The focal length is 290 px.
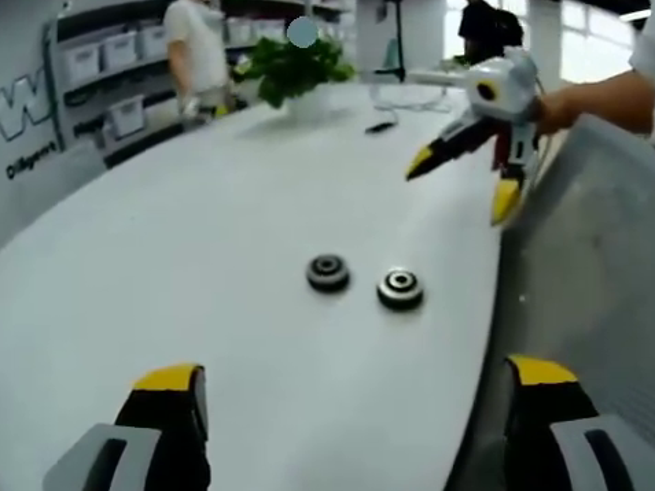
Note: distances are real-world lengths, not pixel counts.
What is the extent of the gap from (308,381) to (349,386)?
1.26 inches

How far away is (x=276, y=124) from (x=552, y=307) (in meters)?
0.961

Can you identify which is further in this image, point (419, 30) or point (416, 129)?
point (419, 30)

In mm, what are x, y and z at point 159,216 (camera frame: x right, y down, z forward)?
(-309, -51, 472)

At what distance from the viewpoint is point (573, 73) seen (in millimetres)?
2655

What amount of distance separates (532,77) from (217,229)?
44.6cm

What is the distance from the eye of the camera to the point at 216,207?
1.534 feet

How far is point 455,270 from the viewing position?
289 mm

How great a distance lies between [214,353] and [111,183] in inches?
31.39

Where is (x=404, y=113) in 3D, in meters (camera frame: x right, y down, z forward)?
(0.263, -0.462, 0.919)

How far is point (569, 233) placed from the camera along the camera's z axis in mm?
217

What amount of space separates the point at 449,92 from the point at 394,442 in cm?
163.8

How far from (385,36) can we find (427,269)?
187.49 inches

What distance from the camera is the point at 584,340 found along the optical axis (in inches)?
5.93

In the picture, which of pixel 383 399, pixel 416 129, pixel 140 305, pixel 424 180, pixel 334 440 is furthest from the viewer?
pixel 416 129

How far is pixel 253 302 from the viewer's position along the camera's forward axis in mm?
284

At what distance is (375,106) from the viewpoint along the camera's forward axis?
1.022 m

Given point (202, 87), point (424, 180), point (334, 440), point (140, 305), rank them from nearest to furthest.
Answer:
point (334, 440) → point (140, 305) → point (424, 180) → point (202, 87)

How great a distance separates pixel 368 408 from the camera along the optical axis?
186 millimetres

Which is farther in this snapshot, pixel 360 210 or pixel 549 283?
pixel 360 210

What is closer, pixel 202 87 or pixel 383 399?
pixel 383 399

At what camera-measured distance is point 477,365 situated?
0.650 feet

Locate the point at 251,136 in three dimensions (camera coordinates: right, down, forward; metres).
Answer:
(-0.238, -0.334, 0.840)
